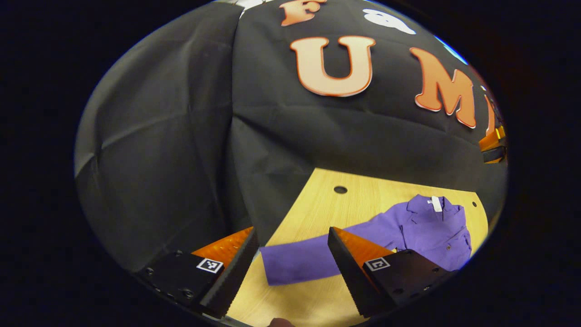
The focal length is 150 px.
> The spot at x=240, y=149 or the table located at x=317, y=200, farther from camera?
the spot at x=240, y=149
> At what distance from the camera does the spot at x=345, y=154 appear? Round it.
62 cm
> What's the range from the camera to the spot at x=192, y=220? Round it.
47 cm
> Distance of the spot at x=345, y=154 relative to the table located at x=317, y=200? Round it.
28 cm
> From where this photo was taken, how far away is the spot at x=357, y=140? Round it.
55 cm
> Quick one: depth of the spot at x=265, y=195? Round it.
83 cm
